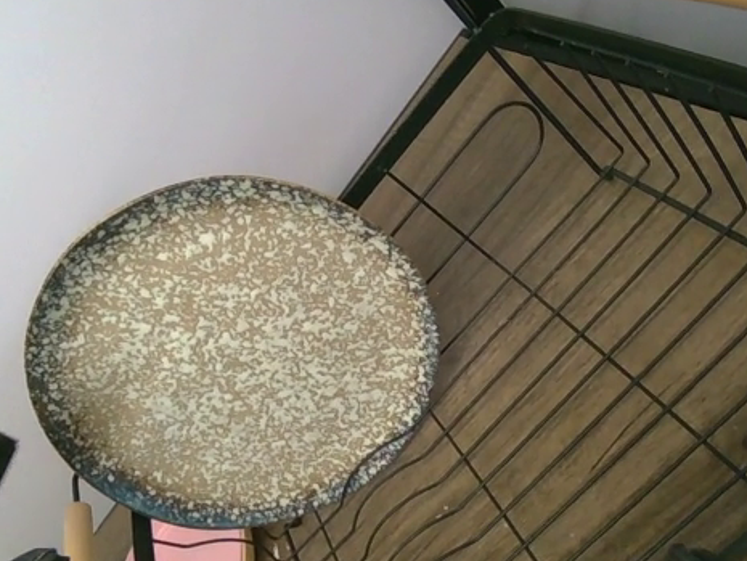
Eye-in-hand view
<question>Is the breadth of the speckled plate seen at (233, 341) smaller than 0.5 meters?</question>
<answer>Yes</answer>
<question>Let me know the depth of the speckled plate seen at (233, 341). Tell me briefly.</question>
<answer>About 0.428 meters.</answer>
